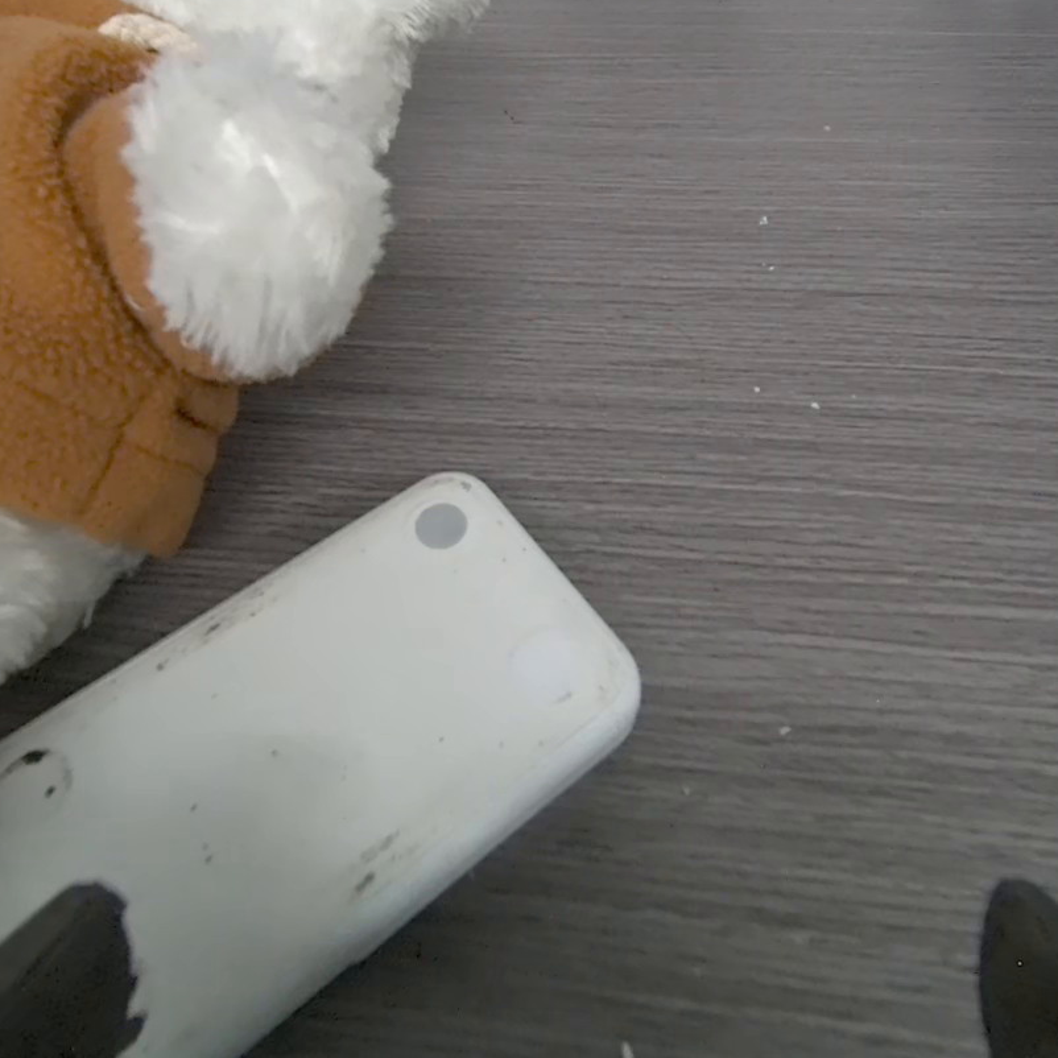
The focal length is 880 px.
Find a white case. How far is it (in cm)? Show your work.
Location: (300, 763)
Opposite edges: (153, 648), (386, 936)
Apparent span = √((386 − 153)² + (936 − 648)²) = 370 px
Actual span ≈ 6.3 cm
Distance = focal length × actual span ÷ apparent span = 880 × 6.3 ÷ 370 = 15.0 cm
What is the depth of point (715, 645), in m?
0.185
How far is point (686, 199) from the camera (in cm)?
28.7
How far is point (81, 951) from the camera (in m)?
0.090
